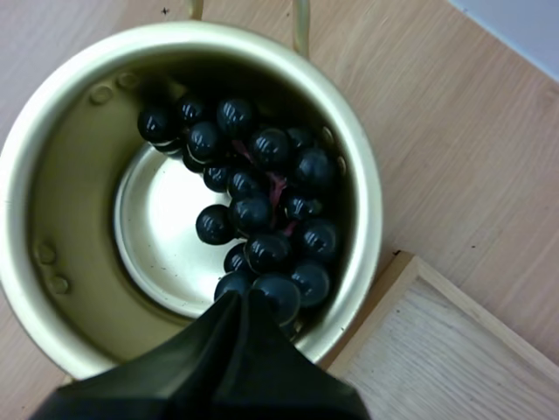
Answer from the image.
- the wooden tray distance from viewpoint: 0.201 meters
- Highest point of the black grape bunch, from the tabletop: 0.085 meters
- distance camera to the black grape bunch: 0.165 meters
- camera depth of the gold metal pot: 0.193 meters
